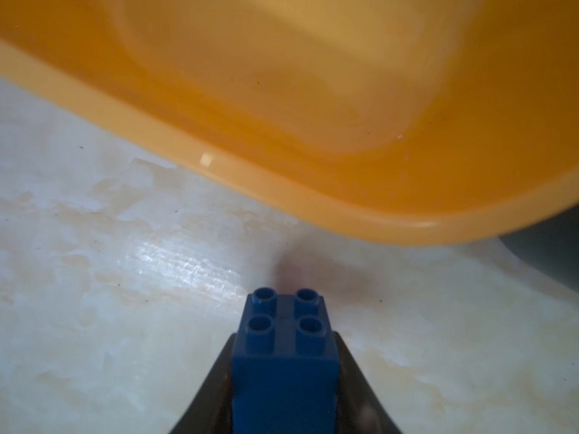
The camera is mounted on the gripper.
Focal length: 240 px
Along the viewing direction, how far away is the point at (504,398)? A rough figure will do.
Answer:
Roughly 132 millimeters
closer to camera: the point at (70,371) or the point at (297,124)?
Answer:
The point at (297,124)
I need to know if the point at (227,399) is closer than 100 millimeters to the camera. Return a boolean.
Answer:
True
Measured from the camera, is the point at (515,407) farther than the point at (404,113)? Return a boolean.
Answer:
True
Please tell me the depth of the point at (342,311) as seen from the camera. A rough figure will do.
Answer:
Roughly 122 millimeters
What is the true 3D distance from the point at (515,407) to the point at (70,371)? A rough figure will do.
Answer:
Roughly 236 millimeters
